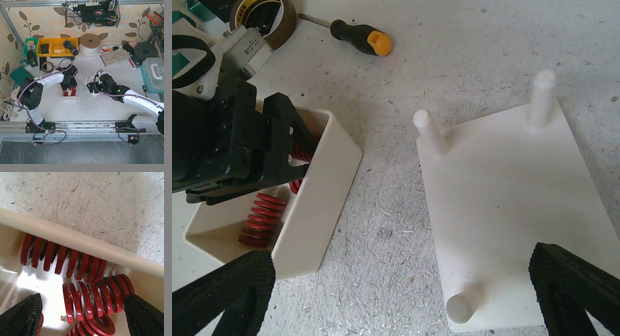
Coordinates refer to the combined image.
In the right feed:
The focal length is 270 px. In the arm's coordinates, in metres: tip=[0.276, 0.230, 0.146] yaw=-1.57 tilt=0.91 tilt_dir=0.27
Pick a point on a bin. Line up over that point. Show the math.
Bin: pixel (315, 203)
Spot straight below the gripper: (452, 270)
Error right in the picture: about -0.102 m
Error up in the picture: about 0.052 m
Picture right, in the arm's axes = (cos(yaw), sin(yaw)) = (cos(-1.57), sin(-1.57)) = (0.001, -1.000)
Picture up, in the arm's axes = (-sin(yaw), cos(yaw)) = (1.000, 0.001)
Move = error right * picture right + error up * picture up = -0.102 * (0.001, -1.000) + 0.052 * (1.000, 0.001) = (0.052, 0.102) m
New position = tip + move = (0.276, 0.230) + (0.052, 0.102) = (0.328, 0.332) m
Length of the move = sqrt(0.052^2 + 0.102^2) = 0.114 m
Lined up already (within 0.02 m)? 0.114 >= 0.02, so no
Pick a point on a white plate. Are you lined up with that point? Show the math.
White plate: pixel (508, 203)
Spot straight below the gripper: (452, 270)
Error right in the picture: about 0.045 m
Error up in the picture: about 0.047 m
Picture right, in the arm's axes = (cos(yaw), sin(yaw)) = (cos(-1.57), sin(-1.57)) = (0.001, -1.000)
Picture up, in the arm's axes = (-sin(yaw), cos(yaw)) = (1.000, 0.001)
Move = error right * picture right + error up * picture up = 0.045 * (0.001, -1.000) + 0.047 * (1.000, 0.001) = (0.047, -0.045) m
New position = tip + move = (0.276, 0.230) + (0.047, -0.045) = (0.323, 0.185) m
Length of the move = sqrt(0.047^2 + (-0.045)^2) = 0.065 m
Lined up (within 0.02 m)? 0.065 >= 0.02, so no
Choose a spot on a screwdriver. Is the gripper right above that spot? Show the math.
Screwdriver: pixel (351, 36)
Spot straight below the gripper: (452, 270)
Error right in the picture: about -0.097 m
Error up in the picture: about 0.261 m
Picture right, in the arm's axes = (cos(yaw), sin(yaw)) = (cos(-1.57), sin(-1.57)) = (0.001, -1.000)
Picture up, in the arm's axes = (-sin(yaw), cos(yaw)) = (1.000, 0.001)
Move = error right * picture right + error up * picture up = -0.097 * (0.001, -1.000) + 0.261 * (1.000, 0.001) = (0.261, 0.097) m
New position = tip + move = (0.276, 0.230) + (0.261, 0.097) = (0.537, 0.327) m
Length of the move = sqrt(0.261^2 + 0.097^2) = 0.278 m
Lined up (within 0.02 m)? 0.278 >= 0.02, so no
